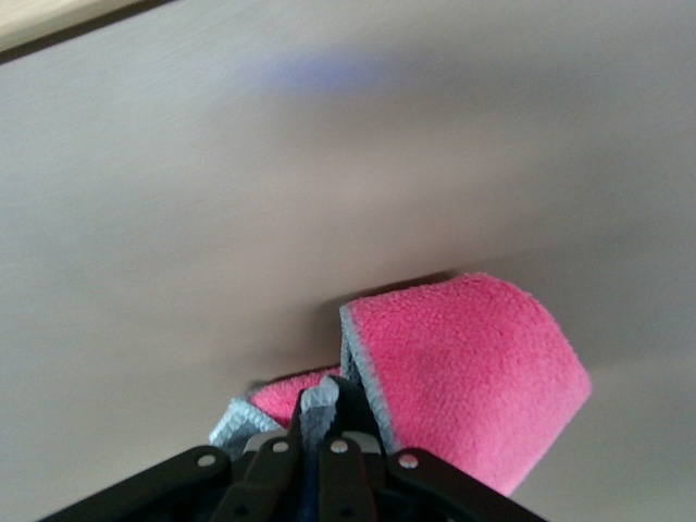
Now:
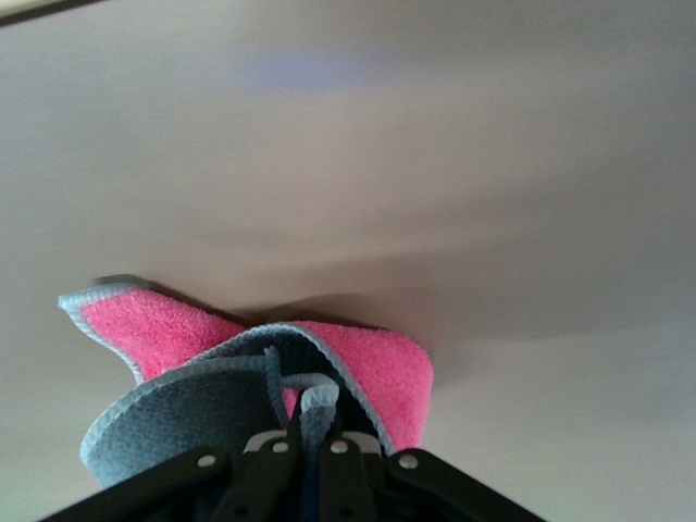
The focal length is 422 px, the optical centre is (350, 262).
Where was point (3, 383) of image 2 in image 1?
[170, 416]
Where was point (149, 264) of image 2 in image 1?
[384, 228]
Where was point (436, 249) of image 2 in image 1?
out of view
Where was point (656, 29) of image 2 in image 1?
out of view
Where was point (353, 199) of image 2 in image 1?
[634, 113]
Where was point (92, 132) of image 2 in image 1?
[357, 66]
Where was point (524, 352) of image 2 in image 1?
out of view
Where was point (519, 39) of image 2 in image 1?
out of view
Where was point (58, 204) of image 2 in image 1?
[295, 163]
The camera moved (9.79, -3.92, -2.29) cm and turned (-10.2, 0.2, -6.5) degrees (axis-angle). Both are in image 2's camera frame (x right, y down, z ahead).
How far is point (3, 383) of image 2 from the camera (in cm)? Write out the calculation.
In image 1: (170, 416)
Lens distortion: small
With the camera's turn undone = (170, 416) rotated by (10.2, -0.2, 6.5) degrees = (164, 315)
Parallax in x = 164 - 3 = 161 px
Pixels from centre = 164 - 350 = -186 px
Depth = (focal length · move right - pixels from centre · move ahead) / parallax = (422 · 9.79 - (-186) · (-2.29)) / 161 = (4131.38 - 425.94) / 161 = 3705.44 / 161 = 23.0 cm
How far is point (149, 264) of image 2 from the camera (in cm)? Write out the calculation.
In image 1: (384, 228)
Lens distortion: small
With the camera's turn undone = (384, 228) rotated by (10.2, -0.2, 6.5) degrees = (392, 155)
Parallax in x = 392 - 149 = 243 px
Pixels from centre = 392 - 350 = 42 px
Depth = (focal length · move right - pixels from centre · move ahead) / parallax = (422 · 9.79 - 42 · (-2.29)) / 243 = (4131.38 - (-96.18)) / 243 = 4227.56 / 243 = 17.4 cm
